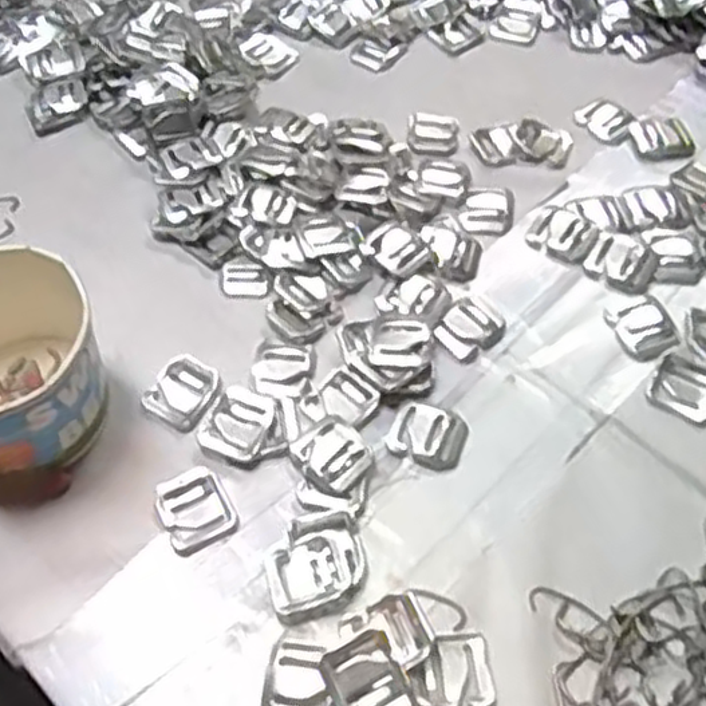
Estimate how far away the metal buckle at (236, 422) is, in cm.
43.0
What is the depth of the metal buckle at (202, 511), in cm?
40.9
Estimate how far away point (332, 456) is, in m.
0.417
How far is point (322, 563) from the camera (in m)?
0.387
